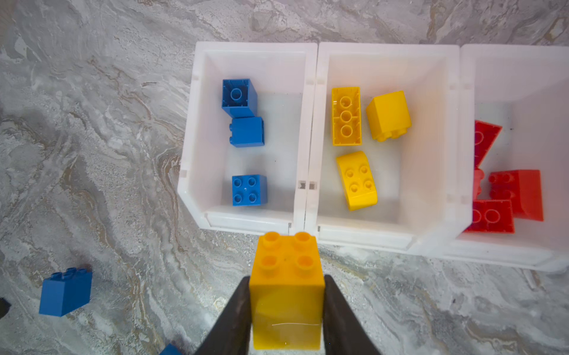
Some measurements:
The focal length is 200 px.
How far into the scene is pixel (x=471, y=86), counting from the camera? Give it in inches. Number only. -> 6.5
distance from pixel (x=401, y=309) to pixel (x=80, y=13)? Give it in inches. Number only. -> 23.6
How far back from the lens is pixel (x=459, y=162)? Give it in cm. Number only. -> 16.2
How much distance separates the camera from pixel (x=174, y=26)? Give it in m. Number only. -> 0.292
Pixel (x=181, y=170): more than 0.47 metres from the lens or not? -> No
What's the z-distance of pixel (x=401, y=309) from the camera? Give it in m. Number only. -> 0.231
